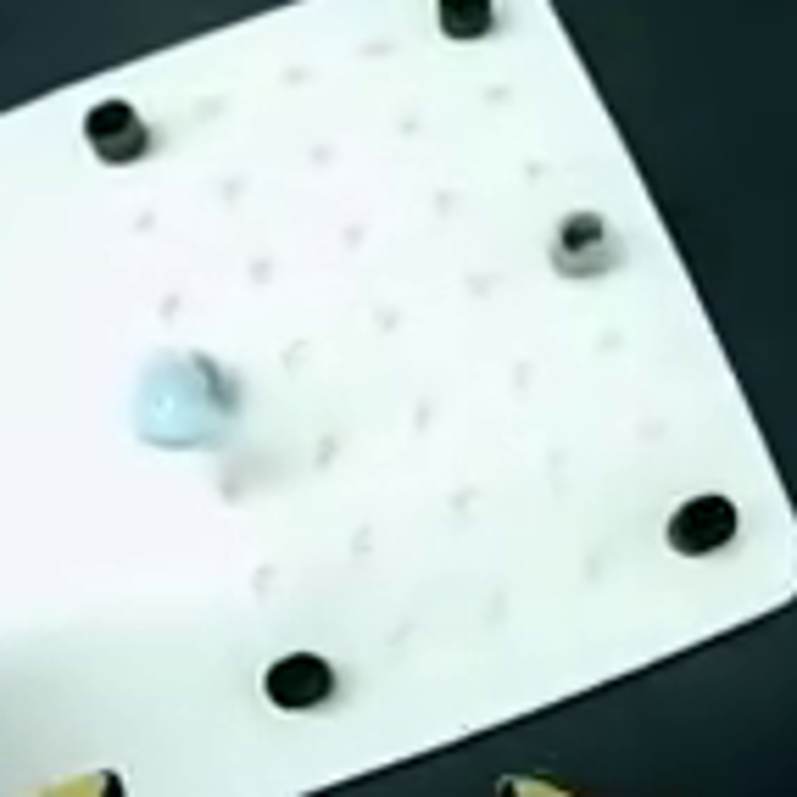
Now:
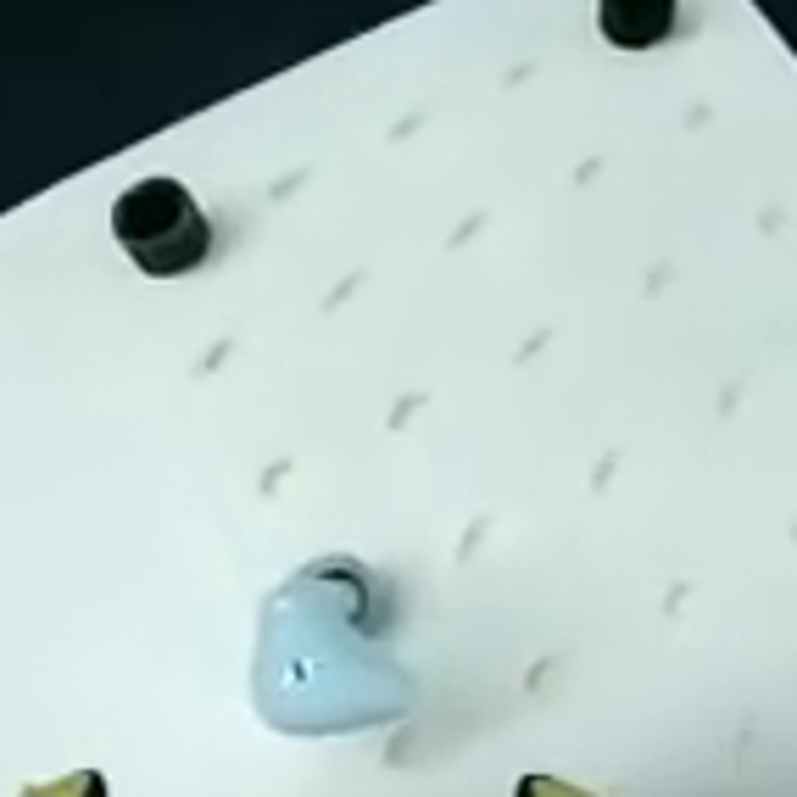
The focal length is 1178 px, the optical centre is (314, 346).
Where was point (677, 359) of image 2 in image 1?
[448, 255]
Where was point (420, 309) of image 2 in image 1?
[281, 204]
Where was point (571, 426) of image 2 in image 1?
[369, 291]
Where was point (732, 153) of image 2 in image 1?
[515, 120]
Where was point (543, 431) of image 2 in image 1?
[350, 292]
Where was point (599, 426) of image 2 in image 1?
[388, 293]
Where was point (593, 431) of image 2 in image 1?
[383, 296]
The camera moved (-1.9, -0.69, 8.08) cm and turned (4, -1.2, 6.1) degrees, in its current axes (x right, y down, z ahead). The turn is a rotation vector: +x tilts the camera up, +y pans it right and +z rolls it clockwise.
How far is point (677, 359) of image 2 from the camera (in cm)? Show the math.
Match in image 1: (448, 255)
Lens distortion: too large to triangulate
Estimated depth ≈ 15.7 cm
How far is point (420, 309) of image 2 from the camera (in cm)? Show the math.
Match in image 1: (281, 204)
Lens distortion: small
With the camera's turn undone = (281, 204) rotated by (-4, 1.2, -6.1) degrees = (295, 290)
Parallax in x = 295 - 420 = -125 px
Pixels from centre = 295 - 314 = -19 px
Depth = (focal length * move right - pixels from centre * move ahead) / parallax = (1178 * (-1.9) - (-19) * 8.08) / (-125) = (-2238.2 - (-153.52)) / (-125) = -2084.68 / (-125) = 16.7 cm
